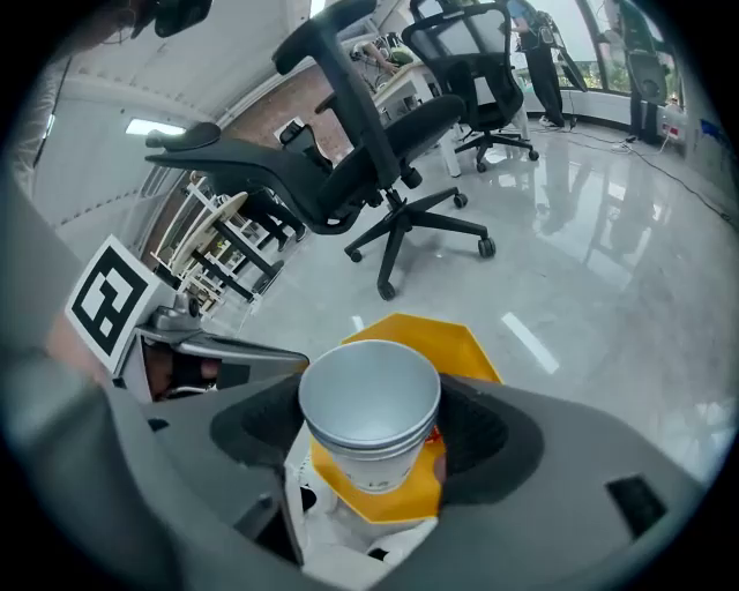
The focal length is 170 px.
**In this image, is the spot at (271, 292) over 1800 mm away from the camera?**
No.

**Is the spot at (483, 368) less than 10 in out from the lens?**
Yes.

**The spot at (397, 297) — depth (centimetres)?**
It's about 62.9 cm away.

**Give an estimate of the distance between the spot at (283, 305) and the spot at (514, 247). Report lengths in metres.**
About 1.249 m apart.

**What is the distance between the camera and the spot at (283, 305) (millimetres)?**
The camera is 1090 mm from the spot at (283, 305).

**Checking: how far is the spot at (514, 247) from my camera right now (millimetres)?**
Close to 484 mm.

